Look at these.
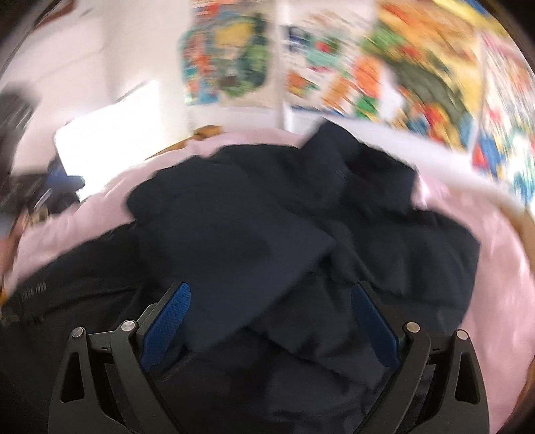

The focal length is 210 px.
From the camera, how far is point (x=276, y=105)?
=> roughly 552 mm
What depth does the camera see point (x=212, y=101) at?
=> roughly 680 mm
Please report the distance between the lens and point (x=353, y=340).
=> roughly 159 mm
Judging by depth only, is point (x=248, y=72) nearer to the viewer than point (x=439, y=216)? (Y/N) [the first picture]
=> N
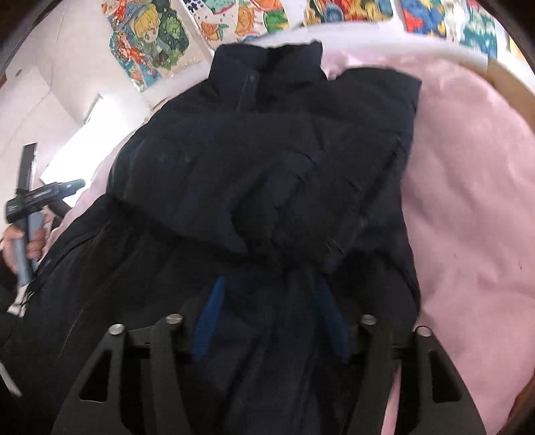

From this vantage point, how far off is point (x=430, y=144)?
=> roughly 132 mm
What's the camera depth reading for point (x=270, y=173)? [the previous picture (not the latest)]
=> roughly 326 mm
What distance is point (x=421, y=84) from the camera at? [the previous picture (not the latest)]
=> roughly 293 mm
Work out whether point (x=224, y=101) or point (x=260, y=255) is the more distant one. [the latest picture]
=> point (x=224, y=101)
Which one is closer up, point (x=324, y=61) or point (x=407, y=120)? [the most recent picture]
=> point (x=407, y=120)
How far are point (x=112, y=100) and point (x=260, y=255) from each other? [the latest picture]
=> roughly 1347 mm
